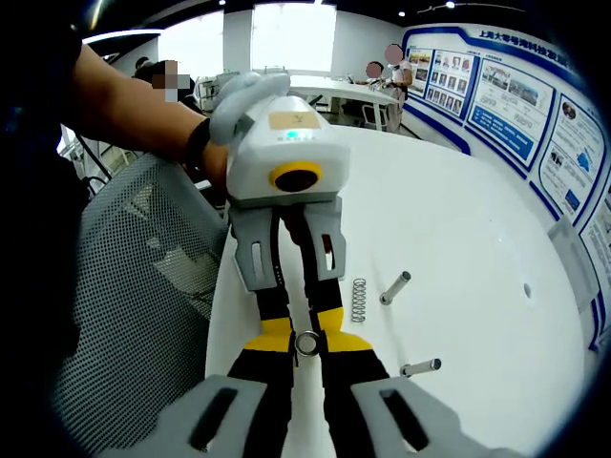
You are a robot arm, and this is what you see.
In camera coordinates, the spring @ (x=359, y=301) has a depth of 22 cm.
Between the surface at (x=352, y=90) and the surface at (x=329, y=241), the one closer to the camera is the surface at (x=329, y=241).
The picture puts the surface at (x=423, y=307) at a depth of 22 cm.
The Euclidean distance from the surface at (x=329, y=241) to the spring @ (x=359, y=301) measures 11 cm.
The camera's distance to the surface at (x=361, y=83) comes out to 245 cm.
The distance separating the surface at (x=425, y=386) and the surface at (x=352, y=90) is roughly 228 cm.
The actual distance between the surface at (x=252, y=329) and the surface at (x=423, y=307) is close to 21 cm.
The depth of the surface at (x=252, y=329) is 19 cm.
